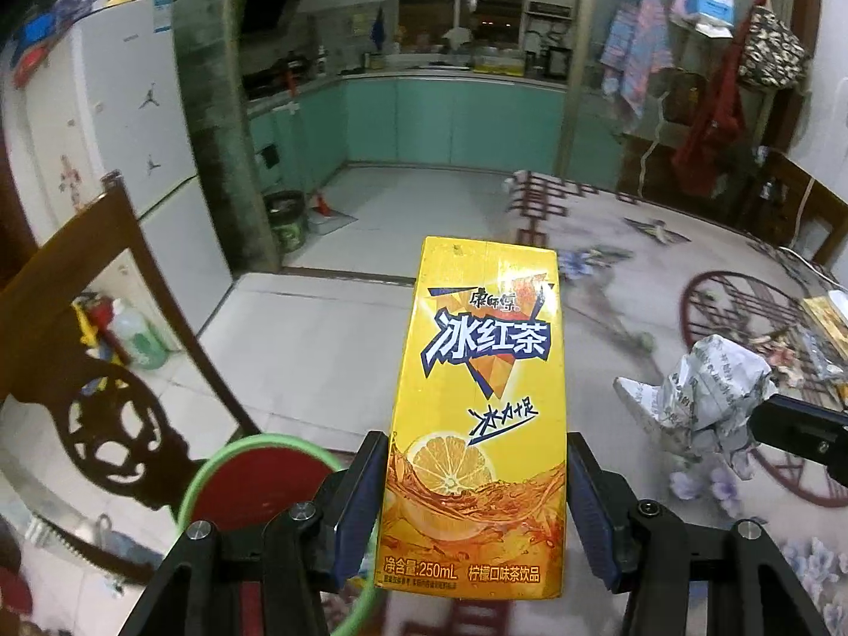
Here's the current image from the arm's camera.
1. If the white wrapper were pushed to the left in the image, would it end up nearer the photo's centre?
Yes.
2. If a curtain were drawn across the photo starting from the right edge, would the white wrapper be hidden before the centre is?
Yes.
